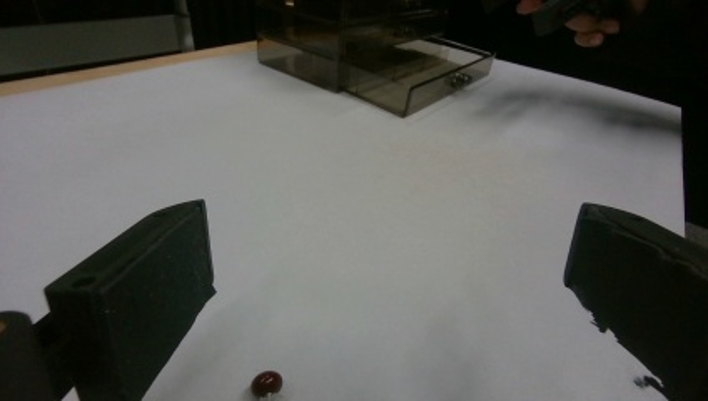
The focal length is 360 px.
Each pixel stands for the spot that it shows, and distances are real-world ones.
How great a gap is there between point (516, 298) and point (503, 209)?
0.256 ft

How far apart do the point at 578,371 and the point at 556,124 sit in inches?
11.64

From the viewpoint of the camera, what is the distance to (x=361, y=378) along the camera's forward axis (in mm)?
147

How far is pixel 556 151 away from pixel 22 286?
15.20 inches

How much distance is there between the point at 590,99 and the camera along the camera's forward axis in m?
0.456

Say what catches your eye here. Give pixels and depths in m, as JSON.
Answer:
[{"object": "cabinet", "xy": [359, 42], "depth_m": 0.388}]

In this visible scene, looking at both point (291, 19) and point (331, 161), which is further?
point (291, 19)

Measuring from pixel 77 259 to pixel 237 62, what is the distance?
334mm

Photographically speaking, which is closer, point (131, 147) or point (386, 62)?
point (131, 147)

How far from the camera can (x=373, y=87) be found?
1.219ft

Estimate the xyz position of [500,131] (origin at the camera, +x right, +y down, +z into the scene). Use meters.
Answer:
(0.144, -0.069, 0.356)

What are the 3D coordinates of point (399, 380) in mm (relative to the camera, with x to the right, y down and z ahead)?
(19, 73, 148)

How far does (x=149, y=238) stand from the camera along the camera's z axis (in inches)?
2.77

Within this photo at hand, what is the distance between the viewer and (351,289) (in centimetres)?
18.2

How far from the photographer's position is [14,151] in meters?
0.252

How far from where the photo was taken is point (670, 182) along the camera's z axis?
0.302 meters

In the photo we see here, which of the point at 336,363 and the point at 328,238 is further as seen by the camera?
the point at 328,238

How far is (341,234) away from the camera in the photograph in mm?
214
